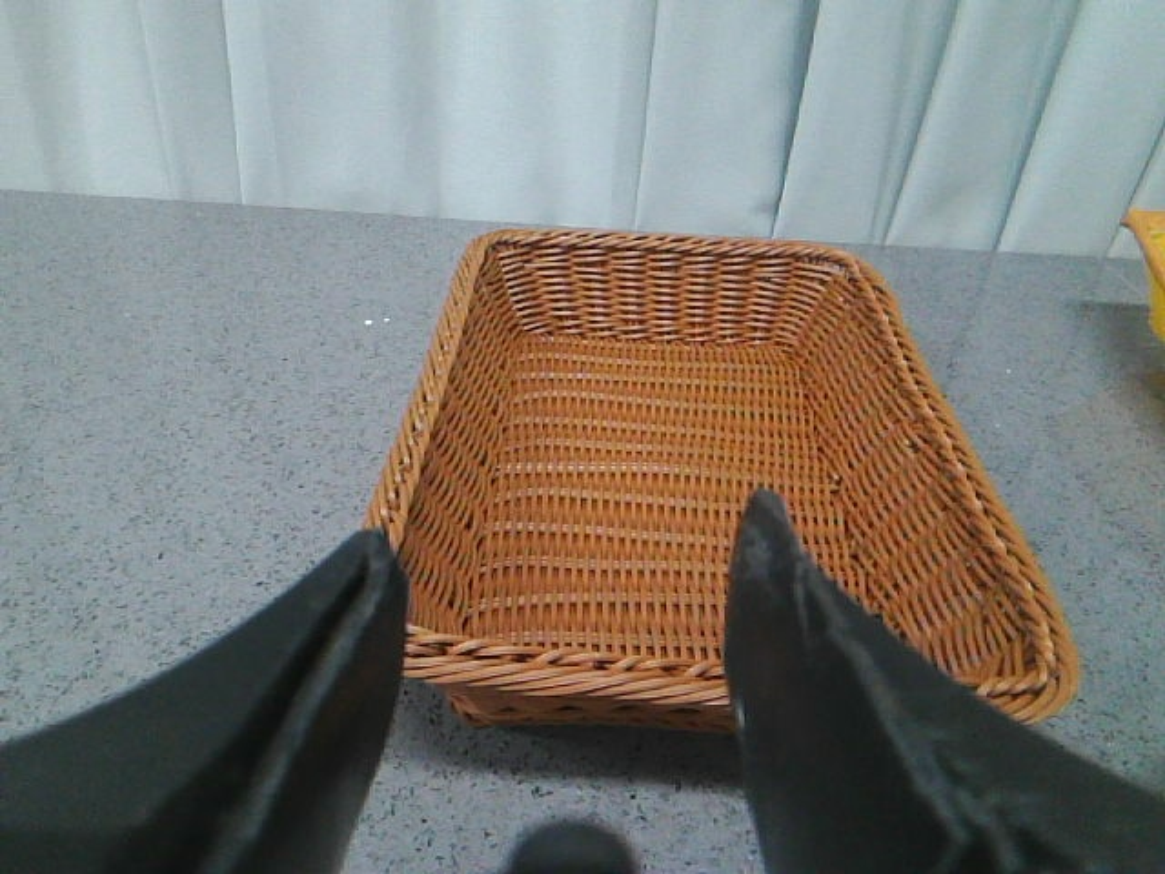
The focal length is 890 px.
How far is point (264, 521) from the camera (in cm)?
41.4
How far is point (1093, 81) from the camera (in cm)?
66.5
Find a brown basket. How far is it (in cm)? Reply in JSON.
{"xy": [621, 381], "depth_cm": 51.5}
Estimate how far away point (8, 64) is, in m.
0.662
